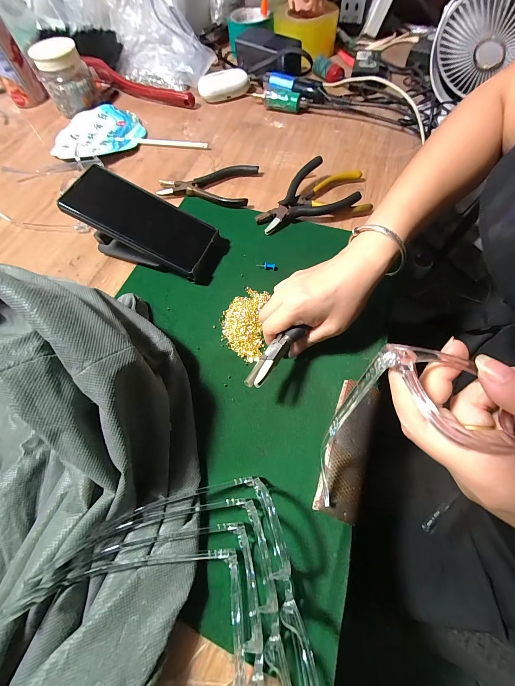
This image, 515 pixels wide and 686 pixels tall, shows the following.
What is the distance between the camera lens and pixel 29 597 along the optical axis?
0.546ft

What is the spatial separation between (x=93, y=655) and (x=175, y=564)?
6.1 cm

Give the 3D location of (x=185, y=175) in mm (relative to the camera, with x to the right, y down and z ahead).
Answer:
(-111, -259, 417)

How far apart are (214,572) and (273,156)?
52.2 cm

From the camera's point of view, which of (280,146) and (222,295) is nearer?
(222,295)

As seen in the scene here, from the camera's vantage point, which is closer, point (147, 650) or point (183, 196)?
point (147, 650)

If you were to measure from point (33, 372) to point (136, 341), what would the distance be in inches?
3.28

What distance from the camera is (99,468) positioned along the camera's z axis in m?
0.188

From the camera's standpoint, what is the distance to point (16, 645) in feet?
0.561

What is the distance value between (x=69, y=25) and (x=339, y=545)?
986 mm

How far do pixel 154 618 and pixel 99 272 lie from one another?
0.349 m

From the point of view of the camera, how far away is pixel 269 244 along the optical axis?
0.355m

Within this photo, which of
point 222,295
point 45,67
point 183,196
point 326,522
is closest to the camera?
point 326,522

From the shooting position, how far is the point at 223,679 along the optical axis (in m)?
0.189

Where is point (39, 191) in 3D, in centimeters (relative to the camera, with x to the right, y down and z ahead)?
(-33.9, -23.6, 42.2)

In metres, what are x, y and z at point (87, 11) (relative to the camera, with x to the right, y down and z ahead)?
(-0.332, -0.648, 0.529)

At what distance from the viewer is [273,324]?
0.248 m

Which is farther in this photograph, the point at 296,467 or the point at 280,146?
the point at 280,146

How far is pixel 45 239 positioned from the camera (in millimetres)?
379

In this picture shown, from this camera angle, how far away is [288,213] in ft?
1.145

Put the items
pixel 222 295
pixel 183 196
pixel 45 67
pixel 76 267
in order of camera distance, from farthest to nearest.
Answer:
pixel 45 67
pixel 183 196
pixel 76 267
pixel 222 295

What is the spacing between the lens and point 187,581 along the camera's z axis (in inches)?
7.88
